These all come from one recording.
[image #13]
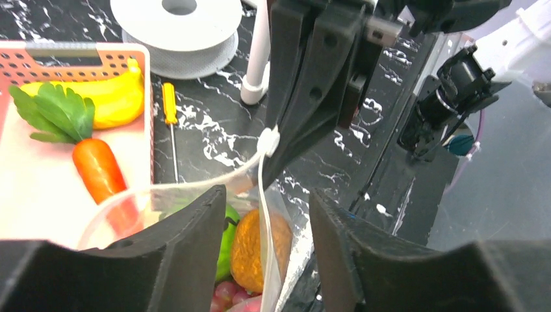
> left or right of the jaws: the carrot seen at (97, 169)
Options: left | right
left
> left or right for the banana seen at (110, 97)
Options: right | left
left
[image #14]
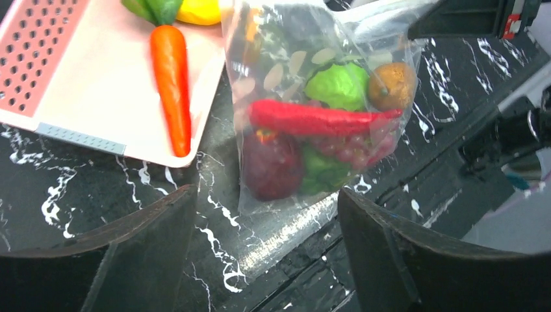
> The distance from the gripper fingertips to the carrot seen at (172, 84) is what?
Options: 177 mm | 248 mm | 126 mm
248 mm
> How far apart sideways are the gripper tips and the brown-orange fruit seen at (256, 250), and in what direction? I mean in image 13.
8 mm to the left
